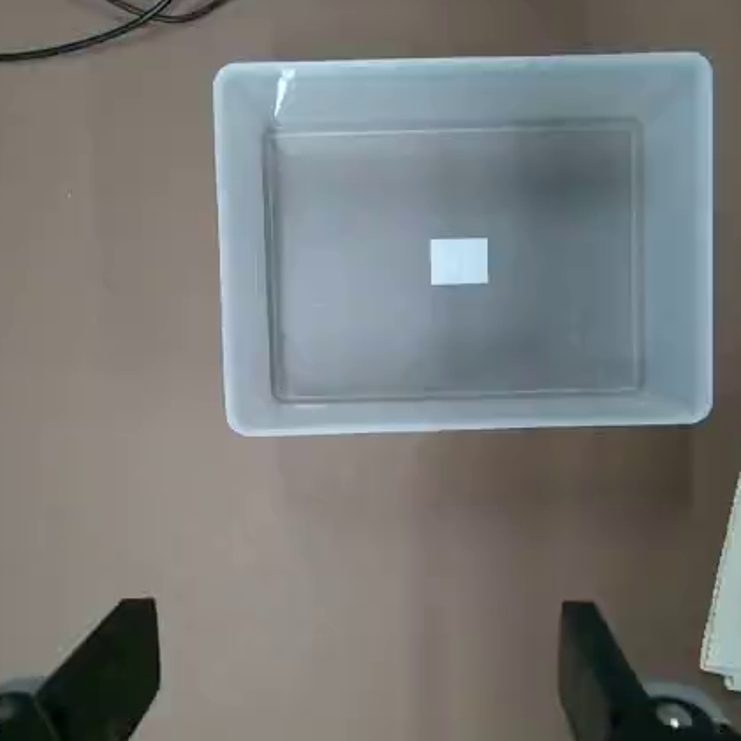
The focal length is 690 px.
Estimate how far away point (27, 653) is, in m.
0.57
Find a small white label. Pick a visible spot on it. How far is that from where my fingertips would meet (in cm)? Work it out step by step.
Where the fingertips would meet: pixel (363, 611), depth: about 15.6 cm
Small white label: pixel (460, 261), depth: about 54.8 cm
Ahead = object depth - fingertip depth = 54.8 - 15.6 = 39.2 cm
Right of the fingertips: about 5.7 cm
Down from the fingertips: about -15.4 cm
Distance = sqrt(ahead^2 + right^2 + down^2) = sqrt(39.2^2 + 5.7^2 + (-15.4)^2) = 42.5 cm
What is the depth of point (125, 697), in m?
0.12
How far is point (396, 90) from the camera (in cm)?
47.6
